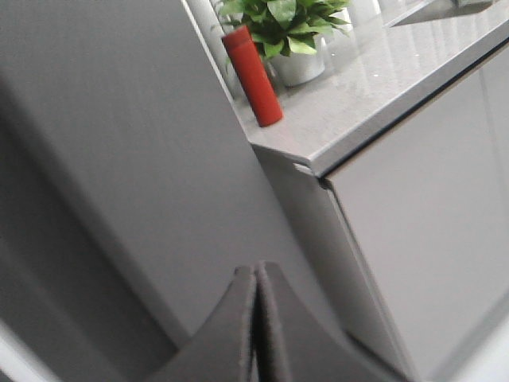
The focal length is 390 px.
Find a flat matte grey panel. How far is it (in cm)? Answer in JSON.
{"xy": [143, 144], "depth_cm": 54.0}
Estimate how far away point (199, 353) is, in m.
0.070
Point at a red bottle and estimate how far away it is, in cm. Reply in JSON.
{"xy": [252, 76], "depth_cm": 91.8}
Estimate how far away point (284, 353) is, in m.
0.069
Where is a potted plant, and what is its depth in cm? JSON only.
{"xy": [283, 19], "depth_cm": 110.9}
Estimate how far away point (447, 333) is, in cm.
107.3
